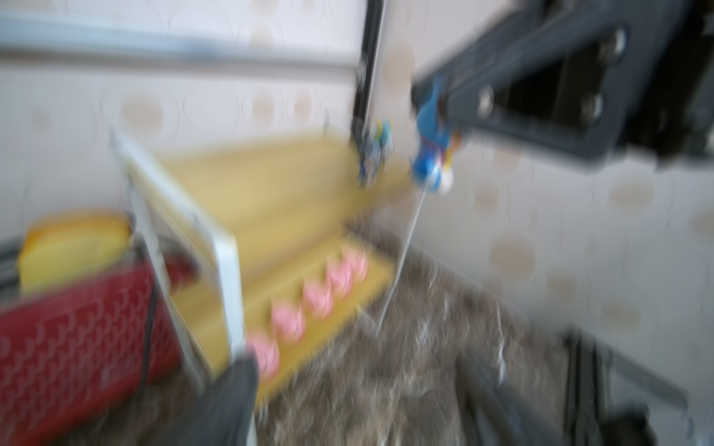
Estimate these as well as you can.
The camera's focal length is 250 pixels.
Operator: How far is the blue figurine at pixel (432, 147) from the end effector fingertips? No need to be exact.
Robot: 0.10 m.
